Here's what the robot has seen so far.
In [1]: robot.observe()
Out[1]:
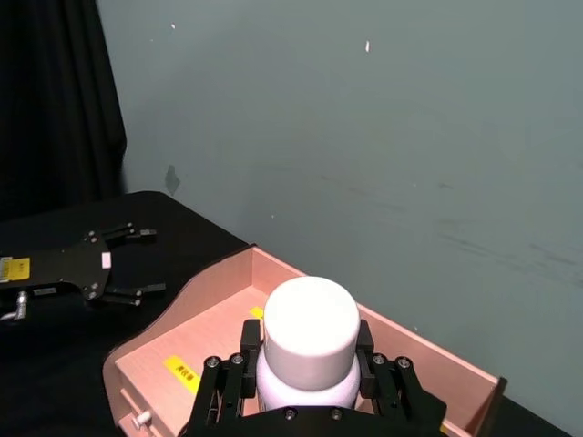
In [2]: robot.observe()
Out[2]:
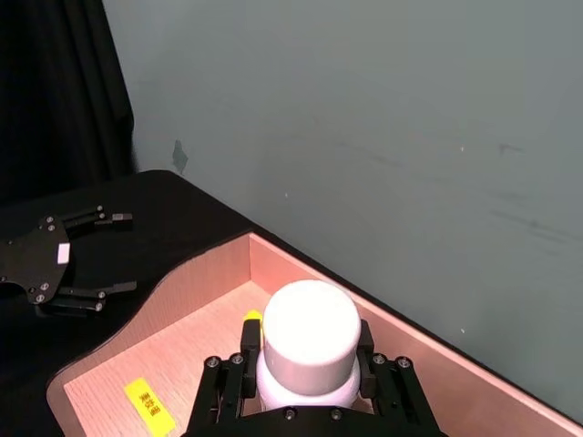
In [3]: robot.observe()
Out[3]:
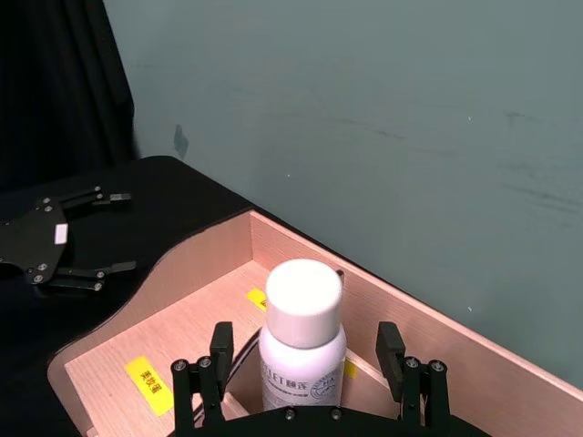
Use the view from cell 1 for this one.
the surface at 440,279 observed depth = 45.7 cm.
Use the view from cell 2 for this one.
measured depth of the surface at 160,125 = 79.4 cm.
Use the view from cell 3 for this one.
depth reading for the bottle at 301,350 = 16.2 cm.
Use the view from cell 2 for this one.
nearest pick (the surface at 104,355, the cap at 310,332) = The cap at 310,332.
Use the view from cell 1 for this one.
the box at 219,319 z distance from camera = 38.7 cm.
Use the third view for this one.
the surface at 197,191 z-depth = 66.5 cm.
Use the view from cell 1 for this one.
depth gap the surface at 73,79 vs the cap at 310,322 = 73.3 cm.
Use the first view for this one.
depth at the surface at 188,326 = 37.3 cm.
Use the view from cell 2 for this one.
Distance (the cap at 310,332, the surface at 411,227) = 31.0 cm.
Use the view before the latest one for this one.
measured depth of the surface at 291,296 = 13.8 cm.
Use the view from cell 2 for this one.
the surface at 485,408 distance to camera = 20.7 cm.
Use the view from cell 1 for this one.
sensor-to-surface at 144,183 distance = 96.8 cm.
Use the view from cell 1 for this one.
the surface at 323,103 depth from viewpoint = 50.3 cm.
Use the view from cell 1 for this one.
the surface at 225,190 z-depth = 72.3 cm.
